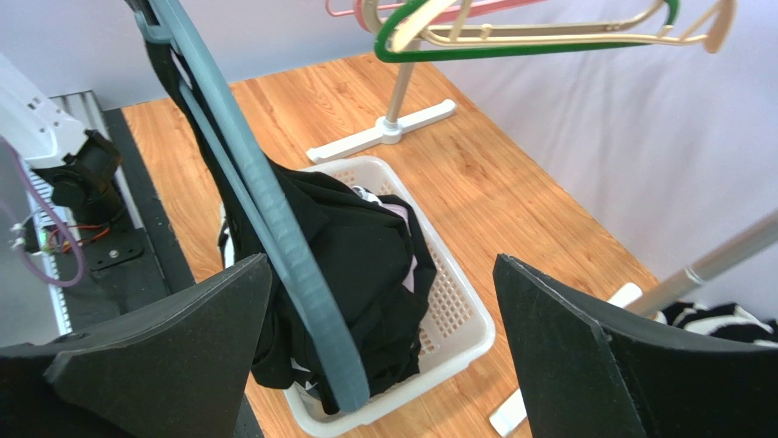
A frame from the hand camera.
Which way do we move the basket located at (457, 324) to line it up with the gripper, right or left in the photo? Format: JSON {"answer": "left"}
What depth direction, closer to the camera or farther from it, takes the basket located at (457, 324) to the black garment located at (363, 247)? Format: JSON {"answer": "closer"}
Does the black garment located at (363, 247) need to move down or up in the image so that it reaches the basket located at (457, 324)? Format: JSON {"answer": "down"}
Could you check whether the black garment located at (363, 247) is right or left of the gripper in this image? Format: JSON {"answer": "left"}
